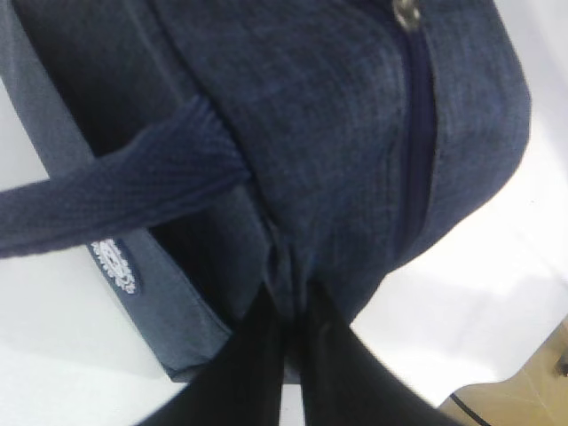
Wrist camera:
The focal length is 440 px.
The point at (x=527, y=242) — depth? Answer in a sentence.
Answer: From where the picture was taken, the point at (x=527, y=242) is about 32.9 centimetres away.
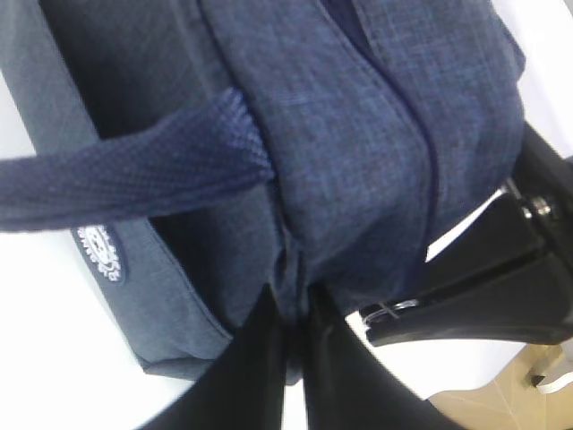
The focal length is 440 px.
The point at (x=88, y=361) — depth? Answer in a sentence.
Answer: From where the picture was taken, the point at (x=88, y=361) is about 21.0 centimetres away.
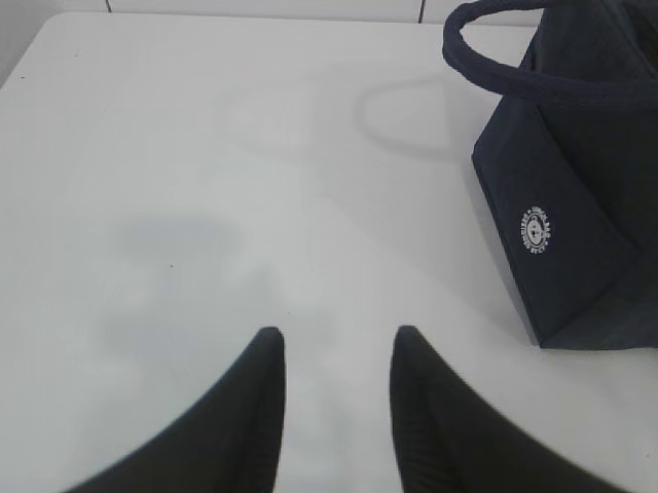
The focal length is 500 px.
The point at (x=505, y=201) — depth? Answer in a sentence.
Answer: From where the picture was taken, the point at (x=505, y=201) is about 31.5 centimetres away.
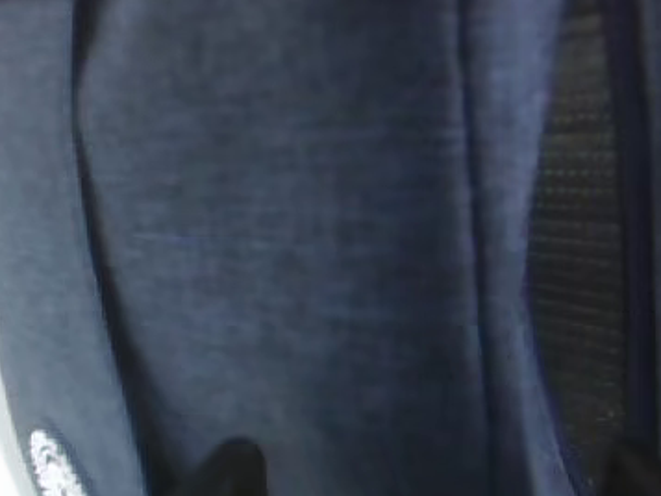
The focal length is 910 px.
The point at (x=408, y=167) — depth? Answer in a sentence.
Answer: From where the picture was taken, the point at (x=408, y=167) is about 9.7 centimetres away.
